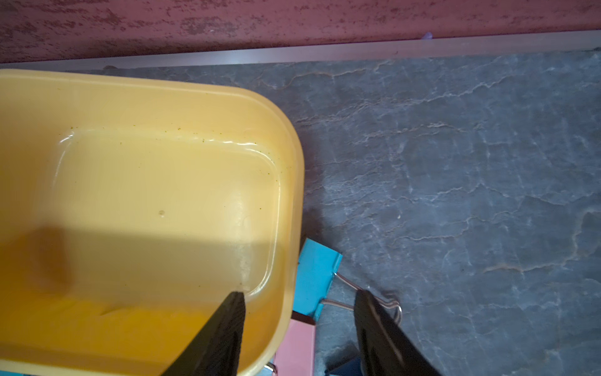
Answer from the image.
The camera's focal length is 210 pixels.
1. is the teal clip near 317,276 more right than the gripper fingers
Yes.
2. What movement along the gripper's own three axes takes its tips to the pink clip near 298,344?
0.1 centimeters right, 8.5 centimeters down, 3.1 centimeters forward.
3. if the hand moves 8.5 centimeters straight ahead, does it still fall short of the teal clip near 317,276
No.
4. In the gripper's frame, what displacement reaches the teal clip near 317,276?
1.6 centimeters right, 4.9 centimeters down, 5.8 centimeters forward.
